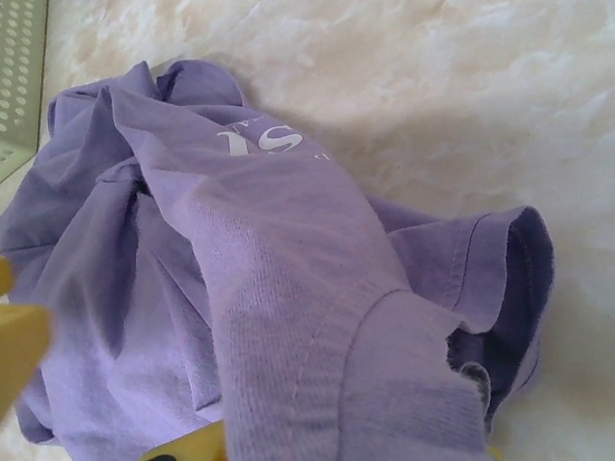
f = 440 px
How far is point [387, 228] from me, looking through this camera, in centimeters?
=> Approximately 19.7 centimeters.
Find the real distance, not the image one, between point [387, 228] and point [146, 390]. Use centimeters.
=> Approximately 12.4 centimeters.
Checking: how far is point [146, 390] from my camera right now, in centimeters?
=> Approximately 18.2 centimeters.
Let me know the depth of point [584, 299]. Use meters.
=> Approximately 0.169 meters.
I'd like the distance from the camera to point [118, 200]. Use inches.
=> Approximately 8.6 inches.
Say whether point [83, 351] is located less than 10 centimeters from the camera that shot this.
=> No.
